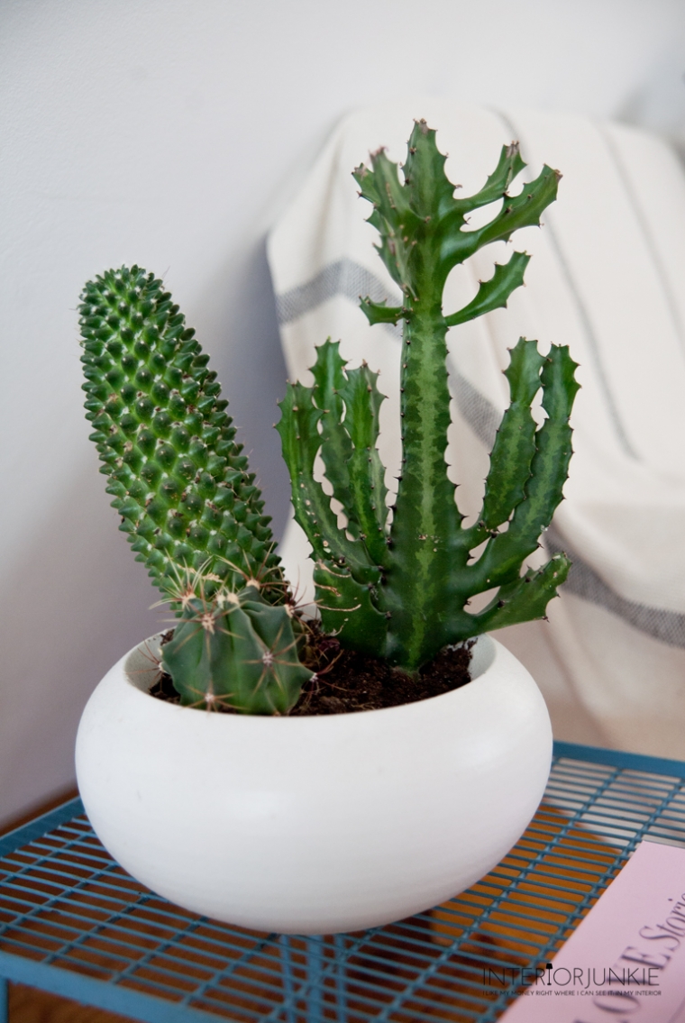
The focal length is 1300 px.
Q: Estimate the distance between the camera and the spot at pixel <244, 521>.
A: 763 mm
Q: What is the direct line distance between the spot at pixel <408, 870> and the white ceramic planter @ <313, 796>?
A: 61 mm
Q: Is the white ceramic planter farther from the camera than the spot at pixel <16, 329>? (yes/no)
A: no
Q: What's the straight distance from the spot at pixel <16, 329> over to the spot at pixel <253, 833>?
A: 463 mm
Q: Given 300 mm, is the spot at pixel <408, 870> nearer the camera than that? (yes/no)
A: no
